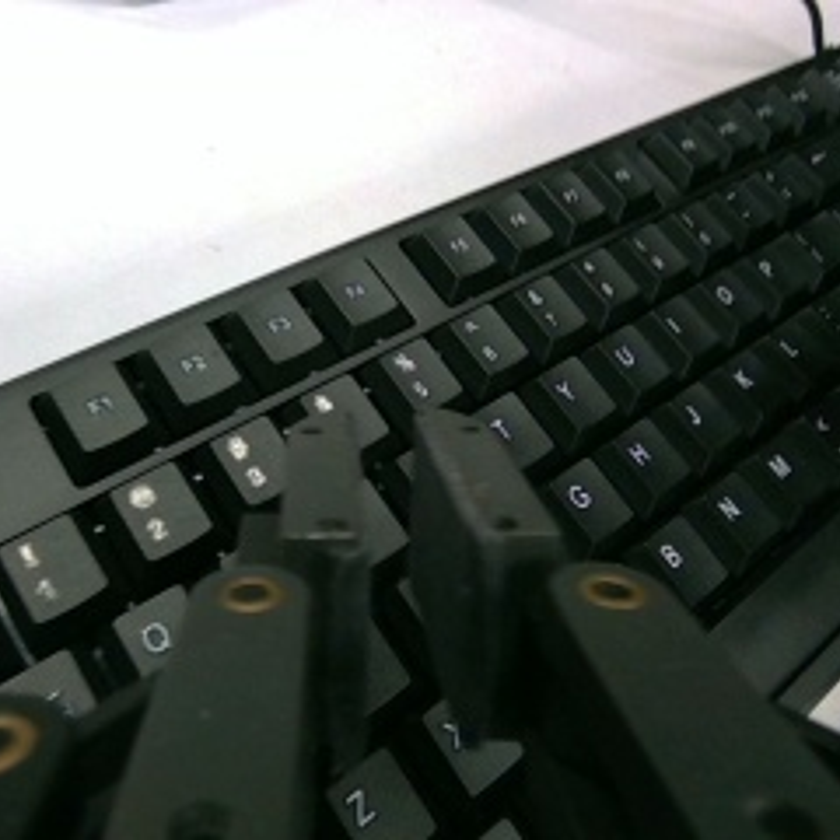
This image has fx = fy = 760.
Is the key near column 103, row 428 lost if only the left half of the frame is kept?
no
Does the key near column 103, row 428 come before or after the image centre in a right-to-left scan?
after
